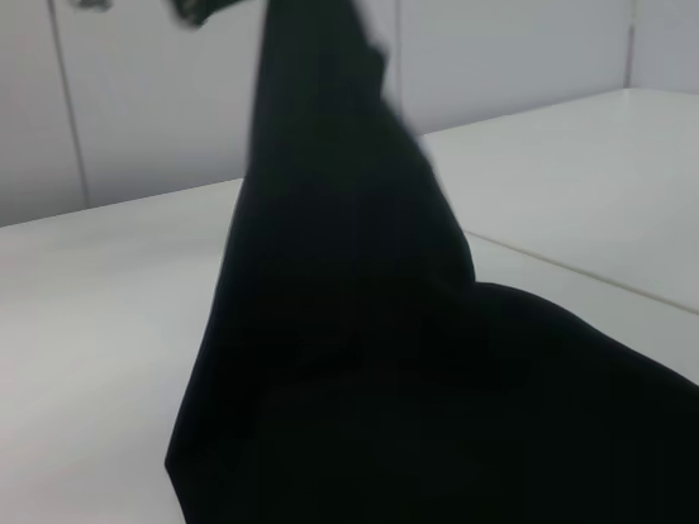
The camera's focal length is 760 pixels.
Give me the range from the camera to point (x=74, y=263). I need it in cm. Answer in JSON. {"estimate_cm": 61.1}
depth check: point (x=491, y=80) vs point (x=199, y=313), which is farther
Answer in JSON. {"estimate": "point (x=491, y=80)"}
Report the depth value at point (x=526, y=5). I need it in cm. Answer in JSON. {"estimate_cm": 103.6}
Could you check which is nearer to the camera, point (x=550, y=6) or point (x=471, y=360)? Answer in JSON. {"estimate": "point (x=471, y=360)"}
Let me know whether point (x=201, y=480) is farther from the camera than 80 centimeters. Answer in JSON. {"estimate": false}
